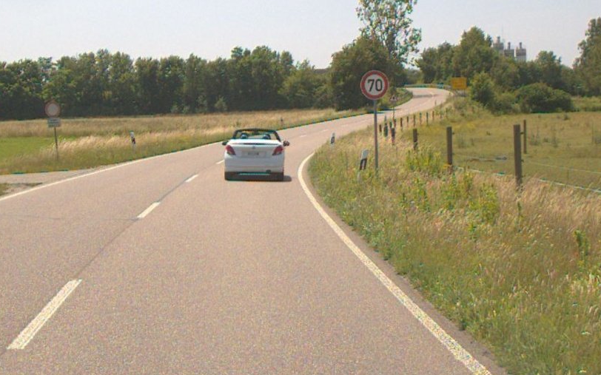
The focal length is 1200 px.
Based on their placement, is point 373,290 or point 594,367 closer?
point 594,367

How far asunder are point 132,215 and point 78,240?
427 centimetres

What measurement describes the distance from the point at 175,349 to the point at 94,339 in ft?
2.22

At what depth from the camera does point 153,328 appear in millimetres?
9364

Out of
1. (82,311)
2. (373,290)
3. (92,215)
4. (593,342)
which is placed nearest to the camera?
(593,342)

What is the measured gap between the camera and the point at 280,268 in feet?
43.9

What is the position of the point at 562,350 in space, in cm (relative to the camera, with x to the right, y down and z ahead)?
(164, 97, 768)

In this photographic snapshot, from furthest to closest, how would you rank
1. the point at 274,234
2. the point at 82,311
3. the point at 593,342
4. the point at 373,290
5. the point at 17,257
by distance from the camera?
the point at 274,234 > the point at 17,257 > the point at 373,290 > the point at 82,311 > the point at 593,342

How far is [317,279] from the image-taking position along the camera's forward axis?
12.4 m

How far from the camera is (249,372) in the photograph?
305 inches

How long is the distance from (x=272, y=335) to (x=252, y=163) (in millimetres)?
23233

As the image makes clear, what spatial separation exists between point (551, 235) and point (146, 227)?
7076mm

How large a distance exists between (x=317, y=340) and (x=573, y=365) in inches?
86.5

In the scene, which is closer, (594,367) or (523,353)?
(594,367)

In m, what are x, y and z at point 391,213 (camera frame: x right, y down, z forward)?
(1.26, 0.34, 16.88)

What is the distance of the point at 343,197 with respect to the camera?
22630mm

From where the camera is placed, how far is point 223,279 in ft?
40.9

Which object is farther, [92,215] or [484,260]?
[92,215]

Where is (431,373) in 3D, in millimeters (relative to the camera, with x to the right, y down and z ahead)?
(832, 1142, 7818)

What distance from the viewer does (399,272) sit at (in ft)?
42.9

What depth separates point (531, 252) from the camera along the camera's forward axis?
12.8 meters

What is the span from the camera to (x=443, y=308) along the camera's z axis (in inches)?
417

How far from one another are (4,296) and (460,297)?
13.5ft
